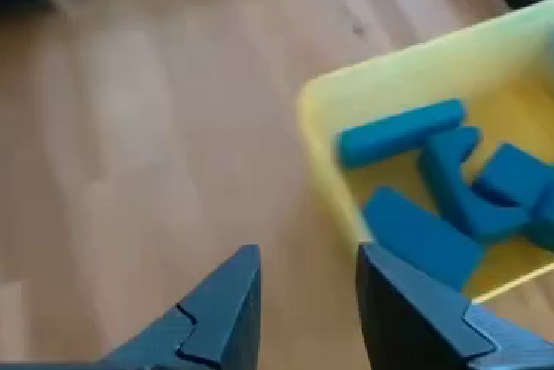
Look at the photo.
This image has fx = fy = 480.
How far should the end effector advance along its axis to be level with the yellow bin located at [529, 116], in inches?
8.3 inches
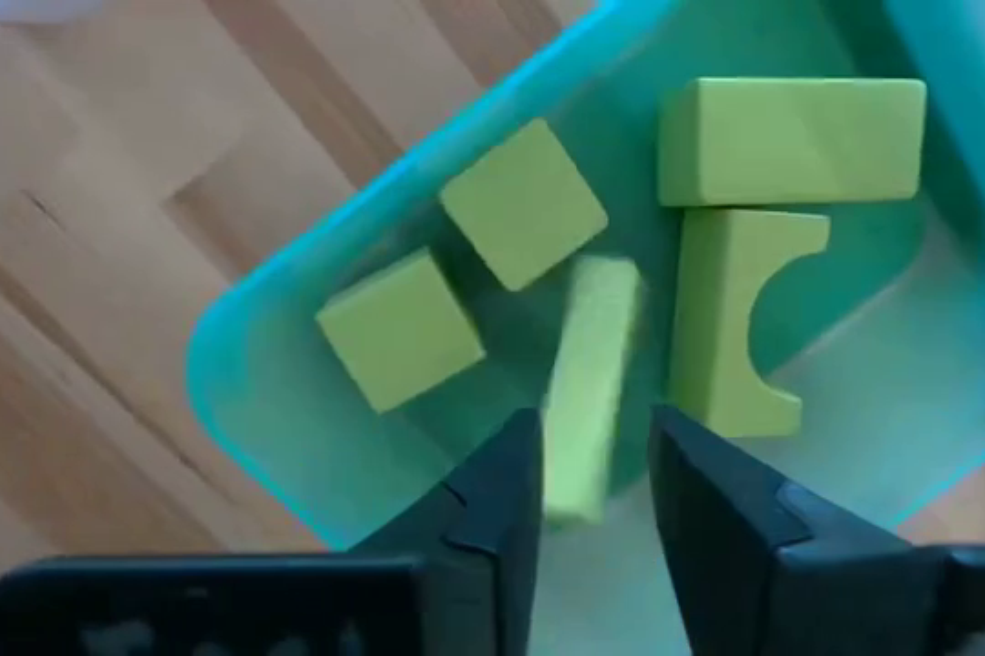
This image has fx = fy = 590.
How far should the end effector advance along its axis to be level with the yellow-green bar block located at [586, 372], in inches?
1.1 inches
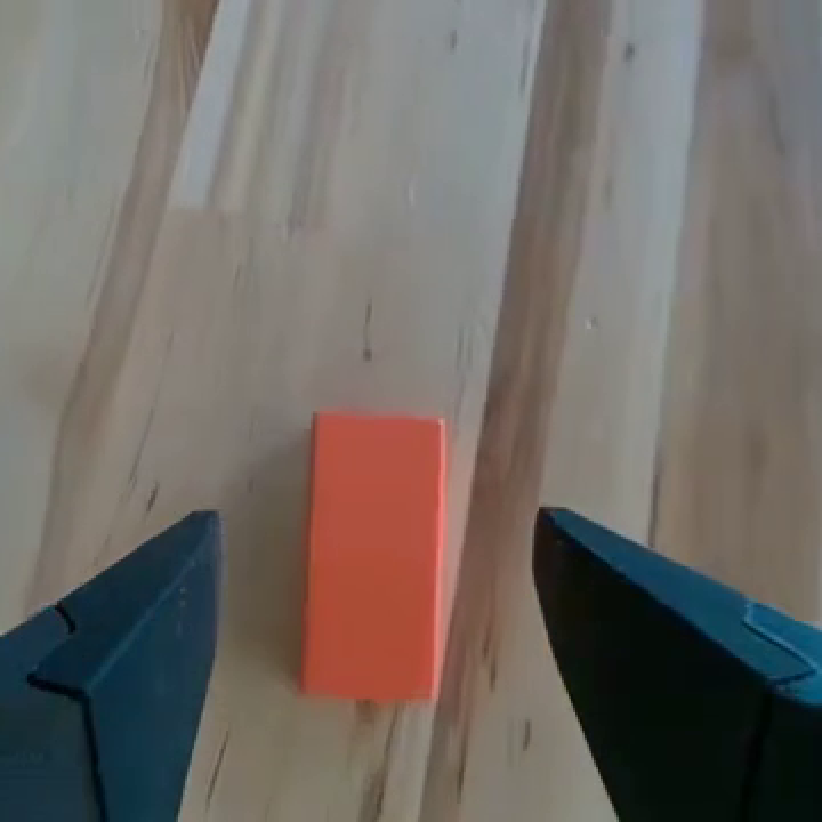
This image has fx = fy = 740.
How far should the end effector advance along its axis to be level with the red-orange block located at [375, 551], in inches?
1.7 inches
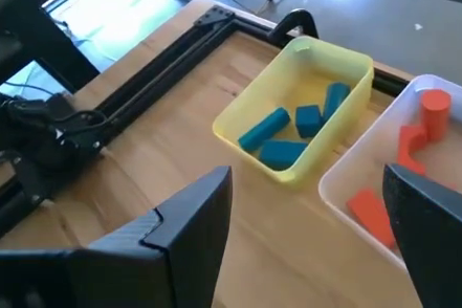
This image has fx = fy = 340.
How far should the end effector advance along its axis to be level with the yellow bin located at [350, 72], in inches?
13.7 inches
